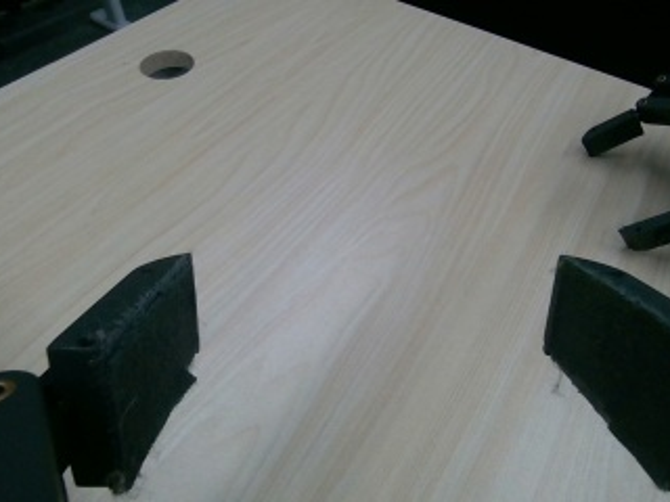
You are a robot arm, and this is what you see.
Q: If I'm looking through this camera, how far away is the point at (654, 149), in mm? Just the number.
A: 387
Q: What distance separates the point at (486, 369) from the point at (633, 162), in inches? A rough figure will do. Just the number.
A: 10
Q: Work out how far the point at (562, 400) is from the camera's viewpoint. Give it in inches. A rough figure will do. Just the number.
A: 10
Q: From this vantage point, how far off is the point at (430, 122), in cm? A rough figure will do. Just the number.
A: 39
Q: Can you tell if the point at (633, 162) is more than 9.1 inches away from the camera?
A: Yes
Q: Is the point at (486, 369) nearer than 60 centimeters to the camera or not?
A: Yes
